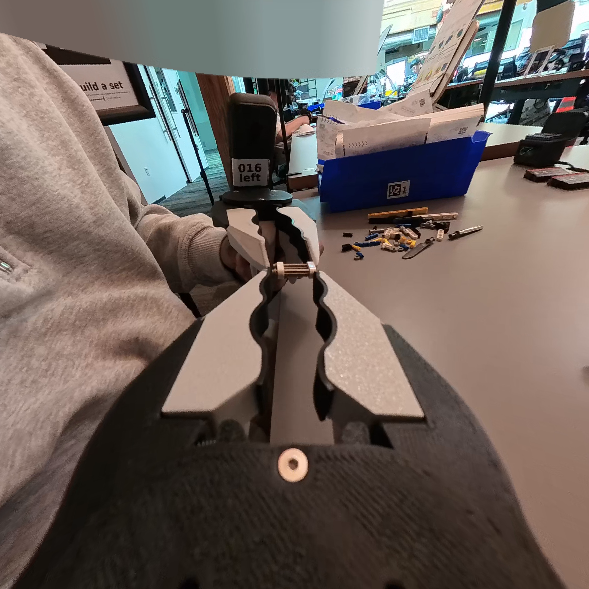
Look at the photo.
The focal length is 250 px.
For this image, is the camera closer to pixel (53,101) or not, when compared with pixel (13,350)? no
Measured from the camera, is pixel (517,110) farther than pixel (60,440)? yes
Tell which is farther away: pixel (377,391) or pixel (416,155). Pixel (416,155), I'd say.
